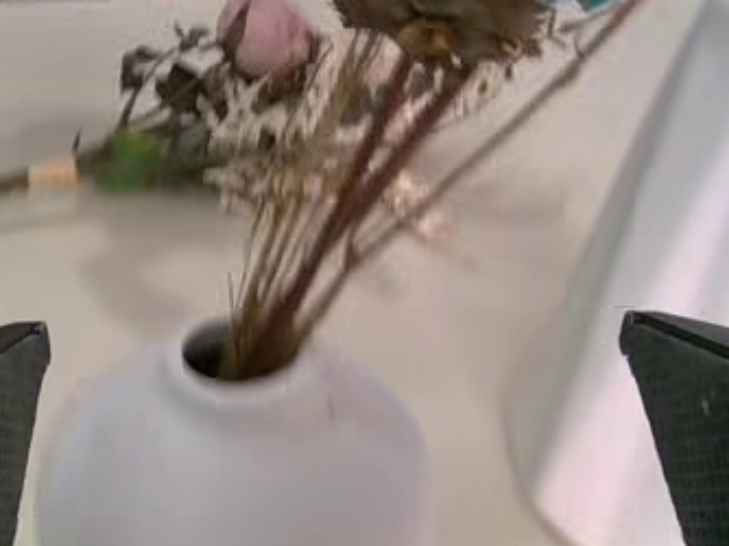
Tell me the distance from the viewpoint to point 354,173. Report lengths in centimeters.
Close to 12.7 cm.
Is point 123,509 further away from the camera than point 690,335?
yes
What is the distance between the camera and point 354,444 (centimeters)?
Approximately 13.6 cm.
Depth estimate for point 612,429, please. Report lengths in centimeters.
Close to 22.3 cm.
